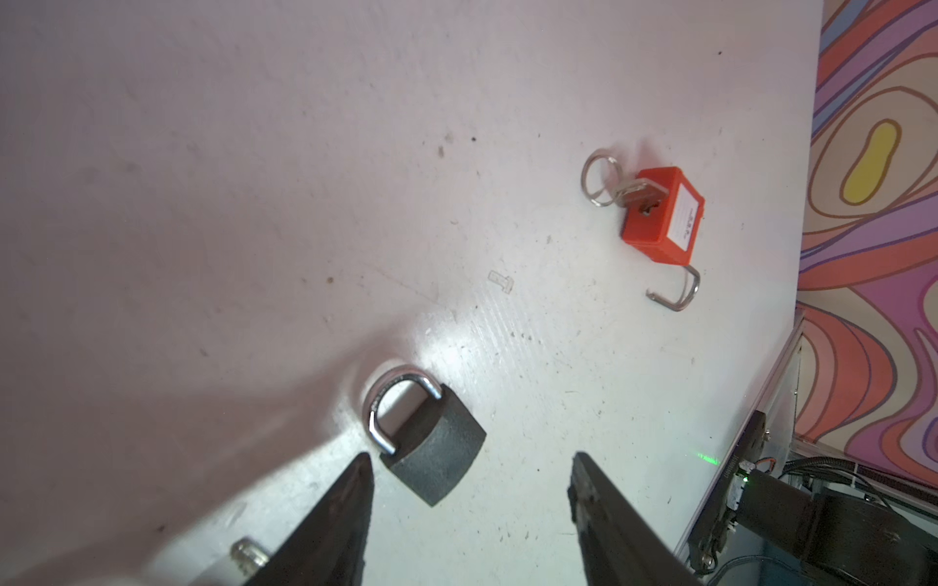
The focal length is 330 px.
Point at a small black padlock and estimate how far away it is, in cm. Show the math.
Position in the image: (431, 450)
Endpoints: (372, 386), (466, 471)
Apparent size = √((466 − 372)² + (471 − 386)²) = 127 px
Real size ≈ 4.7 cm
Depth = focal length × real size ÷ apparent size = 330 × 4.7 ÷ 127 = 12.2 cm
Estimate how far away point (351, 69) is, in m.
0.09
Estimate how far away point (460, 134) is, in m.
0.12
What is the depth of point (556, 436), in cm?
17.7
